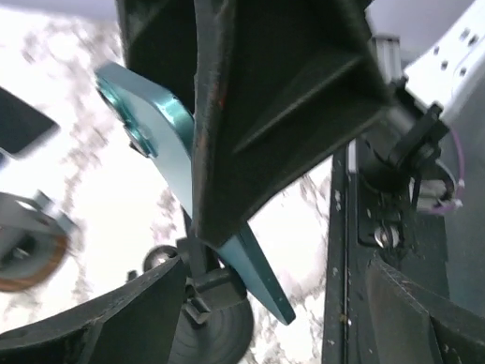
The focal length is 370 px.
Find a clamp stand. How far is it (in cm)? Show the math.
Position in the image: (29, 242)
Edge pixels: (30, 199), (30, 287)
Apparent span = 287 - 199 = 88 px
Physical span ~ 9.7 cm
Depth = focal length * physical span / apparent span = 370 * 9.7 / 88 = 40.8 cm
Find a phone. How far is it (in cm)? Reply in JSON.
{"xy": [19, 127], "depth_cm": 47.9}
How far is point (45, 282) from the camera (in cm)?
39.5
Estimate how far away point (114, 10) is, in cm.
61.1
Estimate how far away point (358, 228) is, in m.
0.459
